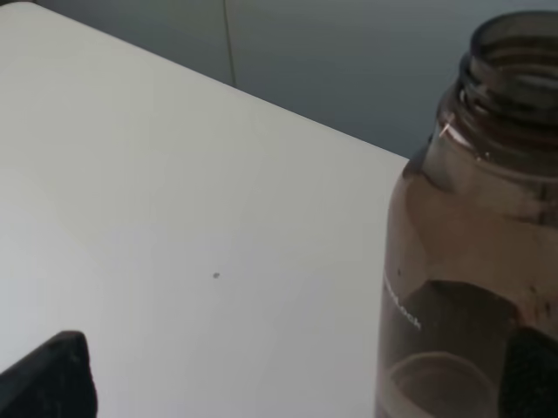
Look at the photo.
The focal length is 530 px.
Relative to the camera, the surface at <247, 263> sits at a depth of 13 inches.
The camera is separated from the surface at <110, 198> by 15 inches.
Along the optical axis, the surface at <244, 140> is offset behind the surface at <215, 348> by 4 inches.
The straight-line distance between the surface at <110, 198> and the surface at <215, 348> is 5 inches.
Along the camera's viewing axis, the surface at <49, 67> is 19 inches out.
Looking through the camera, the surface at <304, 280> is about 13 inches away.
